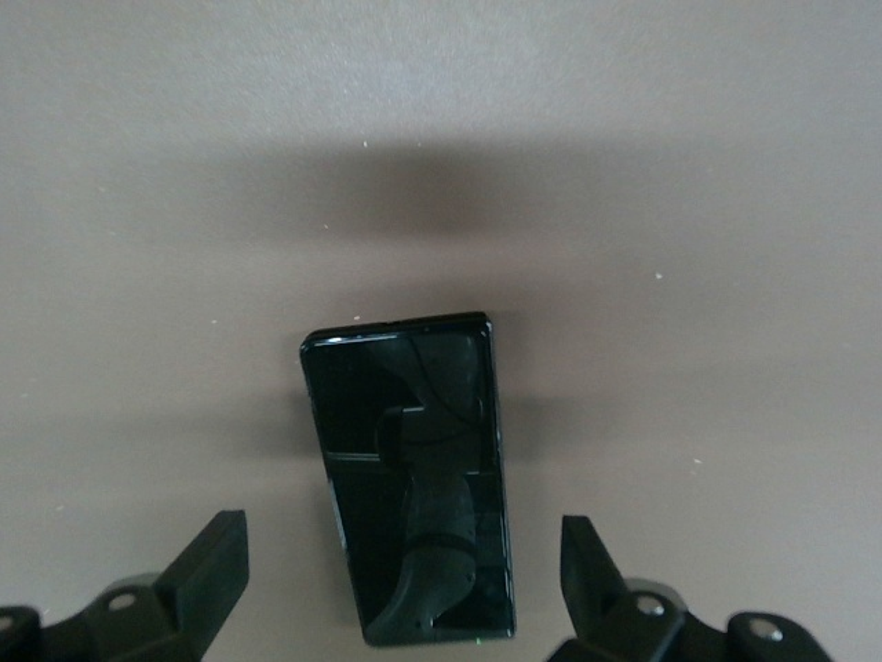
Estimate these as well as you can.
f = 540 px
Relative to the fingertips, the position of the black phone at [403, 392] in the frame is higher.
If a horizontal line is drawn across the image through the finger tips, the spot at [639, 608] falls below it.
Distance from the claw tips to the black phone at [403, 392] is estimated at 0.051 metres.
